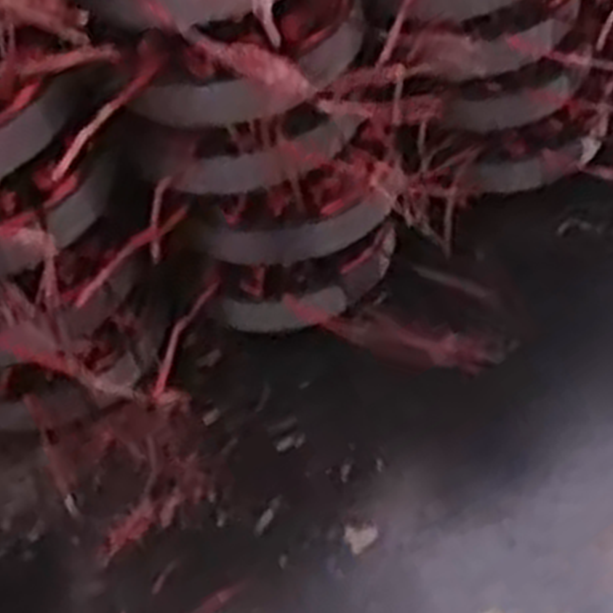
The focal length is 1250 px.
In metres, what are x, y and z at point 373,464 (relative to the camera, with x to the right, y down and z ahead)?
(0.023, 0.053, 0.426)

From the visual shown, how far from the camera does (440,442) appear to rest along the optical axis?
431 mm

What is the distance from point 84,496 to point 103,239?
8.5cm

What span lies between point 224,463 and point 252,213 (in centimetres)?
8.5

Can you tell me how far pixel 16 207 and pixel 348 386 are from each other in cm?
13.4

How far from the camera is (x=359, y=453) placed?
0.43m

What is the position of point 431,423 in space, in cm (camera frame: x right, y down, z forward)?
(4.4, 4.1, 43.7)

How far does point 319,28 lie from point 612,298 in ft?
0.51

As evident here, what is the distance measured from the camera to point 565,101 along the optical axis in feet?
1.53

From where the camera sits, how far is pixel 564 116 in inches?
18.71

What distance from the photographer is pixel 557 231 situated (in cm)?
48.0

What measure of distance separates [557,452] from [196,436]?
4.88 inches

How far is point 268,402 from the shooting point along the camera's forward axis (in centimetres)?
45.0

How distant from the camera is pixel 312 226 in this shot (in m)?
0.43

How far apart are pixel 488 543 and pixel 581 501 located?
3.4 cm

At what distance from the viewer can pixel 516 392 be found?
0.44 metres

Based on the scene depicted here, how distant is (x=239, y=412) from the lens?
447 mm

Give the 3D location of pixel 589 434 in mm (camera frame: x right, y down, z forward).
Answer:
(97, 44, 425)
